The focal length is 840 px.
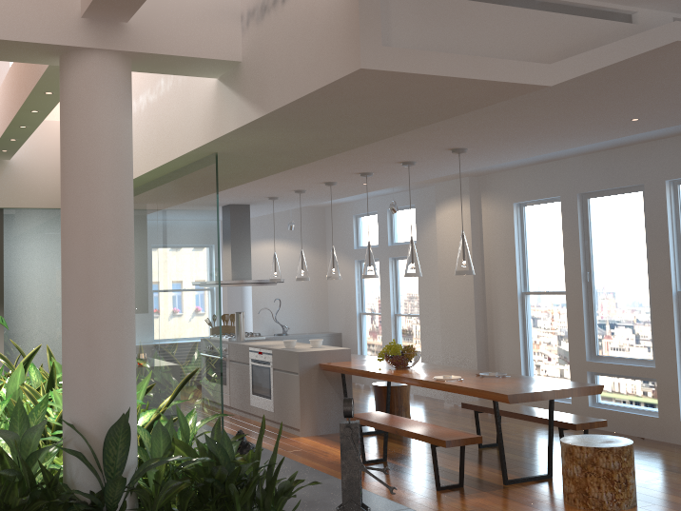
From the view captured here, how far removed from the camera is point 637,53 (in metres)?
3.65

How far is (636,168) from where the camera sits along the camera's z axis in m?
7.99

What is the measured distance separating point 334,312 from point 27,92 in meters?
8.62

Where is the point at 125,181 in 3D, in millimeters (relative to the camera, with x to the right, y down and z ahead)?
(-971, -334, 3741)

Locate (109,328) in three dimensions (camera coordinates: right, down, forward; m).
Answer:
(-1.01, 0.32, 3.65)

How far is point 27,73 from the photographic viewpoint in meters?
5.09

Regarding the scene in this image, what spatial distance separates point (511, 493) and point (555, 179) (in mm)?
3919

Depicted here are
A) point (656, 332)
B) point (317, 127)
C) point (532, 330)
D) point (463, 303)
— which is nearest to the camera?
point (317, 127)

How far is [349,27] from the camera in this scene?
306 cm

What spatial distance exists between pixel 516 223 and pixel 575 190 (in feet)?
3.25

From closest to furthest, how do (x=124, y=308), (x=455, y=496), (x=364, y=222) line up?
(x=124, y=308) < (x=455, y=496) < (x=364, y=222)

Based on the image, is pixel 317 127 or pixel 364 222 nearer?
pixel 317 127

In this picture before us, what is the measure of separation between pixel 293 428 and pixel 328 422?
1.19ft

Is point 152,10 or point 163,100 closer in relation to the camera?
point 152,10

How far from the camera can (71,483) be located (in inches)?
143

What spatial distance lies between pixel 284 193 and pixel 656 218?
3883 mm

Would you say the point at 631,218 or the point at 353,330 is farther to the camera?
the point at 353,330

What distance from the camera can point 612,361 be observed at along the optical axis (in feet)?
27.6

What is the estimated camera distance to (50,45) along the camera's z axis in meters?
3.57

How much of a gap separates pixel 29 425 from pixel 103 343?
0.59 m

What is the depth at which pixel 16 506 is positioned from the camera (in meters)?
3.39

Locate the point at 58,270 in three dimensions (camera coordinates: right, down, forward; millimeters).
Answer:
(-2631, 143, 7744)

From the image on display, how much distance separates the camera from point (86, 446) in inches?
142
